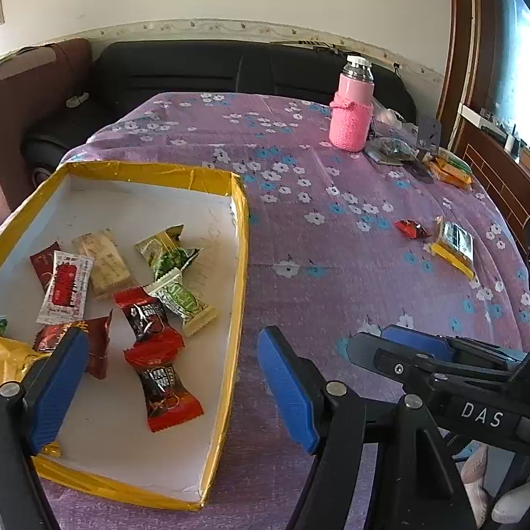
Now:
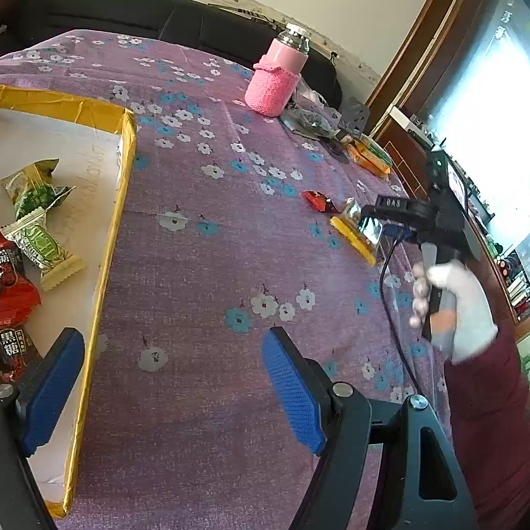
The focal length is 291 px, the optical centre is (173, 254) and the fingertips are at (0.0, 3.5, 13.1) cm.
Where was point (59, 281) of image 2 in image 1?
[199, 327]
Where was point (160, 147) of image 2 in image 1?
[266, 203]
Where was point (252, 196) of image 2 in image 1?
[351, 236]
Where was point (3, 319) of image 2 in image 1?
[154, 360]
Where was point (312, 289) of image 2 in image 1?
[410, 314]
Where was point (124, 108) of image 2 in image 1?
[230, 172]
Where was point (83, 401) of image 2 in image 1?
[225, 421]
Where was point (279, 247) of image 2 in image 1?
[379, 280]
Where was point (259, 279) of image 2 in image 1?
[363, 311]
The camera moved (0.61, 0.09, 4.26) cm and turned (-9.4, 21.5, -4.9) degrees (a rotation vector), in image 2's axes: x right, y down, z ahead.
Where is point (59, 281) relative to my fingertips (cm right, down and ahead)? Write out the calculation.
In image 1: (199, 327)
Lens distortion: too large to triangulate
Depth by eye ≈ 17.4 cm
Right of the camera ≈ -7.2 cm
Down from the camera ≈ 1.7 cm
Offset = (right, down, depth) − fingertips = (-7.2, 1.7, 17.4) − (0.0, 3.5, 13.1) = (-7.2, -1.8, 4.3) cm
Would closing now pinch that exact spot? no
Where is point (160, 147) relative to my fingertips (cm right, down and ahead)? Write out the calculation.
In image 1: (266, 203)
Lens distortion: too large to triangulate
Depth by eye ≈ 30.7 cm
Right of the camera ≈ -1.5 cm
Down from the camera ≈ -11.8 cm
Offset = (right, down, depth) − fingertips = (-1.5, -11.8, 30.7) − (0.0, 3.5, 13.1) = (-1.5, -15.3, 17.6) cm
Would closing now pinch that exact spot? no
